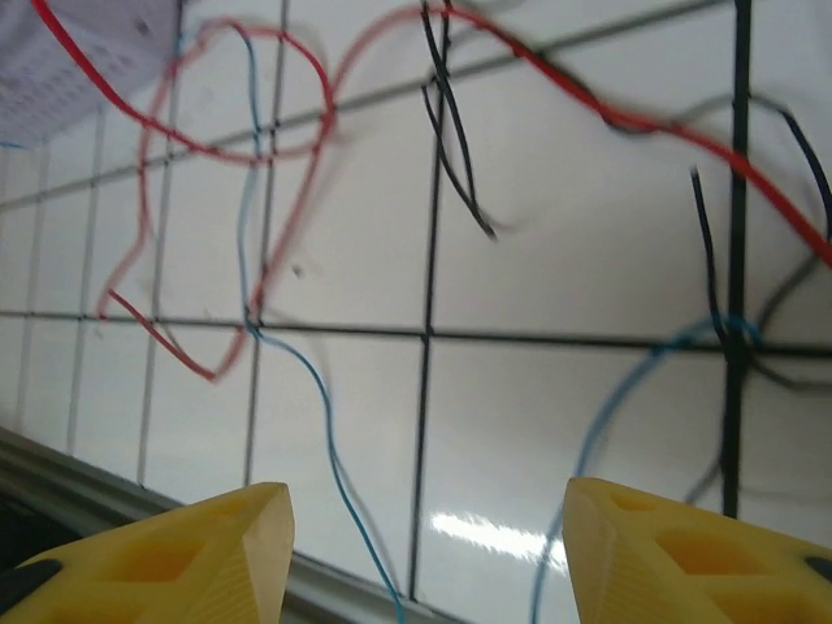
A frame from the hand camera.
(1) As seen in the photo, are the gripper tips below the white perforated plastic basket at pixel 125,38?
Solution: yes
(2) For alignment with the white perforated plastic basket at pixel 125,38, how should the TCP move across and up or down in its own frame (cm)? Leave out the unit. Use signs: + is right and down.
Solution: -17, -9
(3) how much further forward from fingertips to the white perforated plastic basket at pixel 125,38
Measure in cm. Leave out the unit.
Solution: 26
